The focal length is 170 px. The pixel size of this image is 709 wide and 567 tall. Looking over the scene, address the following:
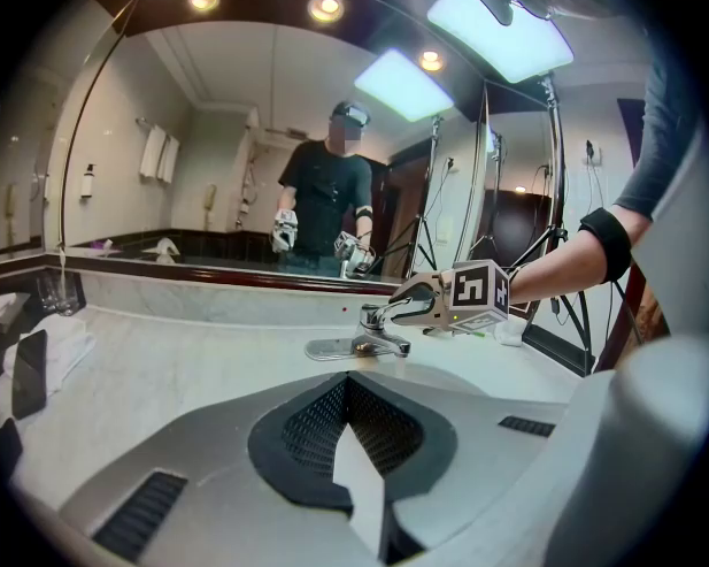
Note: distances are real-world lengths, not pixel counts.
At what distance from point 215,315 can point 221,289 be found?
6.7cm

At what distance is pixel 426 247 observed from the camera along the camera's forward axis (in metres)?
0.90

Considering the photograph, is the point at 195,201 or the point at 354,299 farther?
the point at 195,201

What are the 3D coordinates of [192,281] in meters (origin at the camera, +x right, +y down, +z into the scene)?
(-0.333, -0.005, 0.274)

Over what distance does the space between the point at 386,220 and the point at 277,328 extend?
1899 millimetres

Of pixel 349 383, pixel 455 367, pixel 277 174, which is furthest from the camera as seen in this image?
pixel 277 174

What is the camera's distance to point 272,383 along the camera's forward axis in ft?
0.79

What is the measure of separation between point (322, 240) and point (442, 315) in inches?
33.93

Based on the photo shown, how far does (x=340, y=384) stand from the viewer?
0.309 ft

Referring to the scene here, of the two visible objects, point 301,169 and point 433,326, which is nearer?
point 433,326

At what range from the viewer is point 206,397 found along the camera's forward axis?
0.17m

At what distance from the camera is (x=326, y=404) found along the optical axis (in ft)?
0.27

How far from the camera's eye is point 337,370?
31.0 centimetres

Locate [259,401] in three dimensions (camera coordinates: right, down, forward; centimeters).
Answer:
(-4.4, 5.5, 6.4)

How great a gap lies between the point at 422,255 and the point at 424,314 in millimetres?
716

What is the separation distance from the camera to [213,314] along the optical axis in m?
0.32

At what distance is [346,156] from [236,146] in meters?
1.14

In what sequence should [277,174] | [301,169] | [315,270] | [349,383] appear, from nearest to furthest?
1. [349,383]
2. [301,169]
3. [315,270]
4. [277,174]

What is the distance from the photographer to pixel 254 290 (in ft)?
1.11

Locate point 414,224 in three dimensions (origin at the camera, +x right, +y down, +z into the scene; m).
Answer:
(0.299, -0.292, 0.822)

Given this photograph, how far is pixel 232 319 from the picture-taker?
0.34 metres

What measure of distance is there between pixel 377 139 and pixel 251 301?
187.1cm

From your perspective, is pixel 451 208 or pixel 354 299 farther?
pixel 451 208
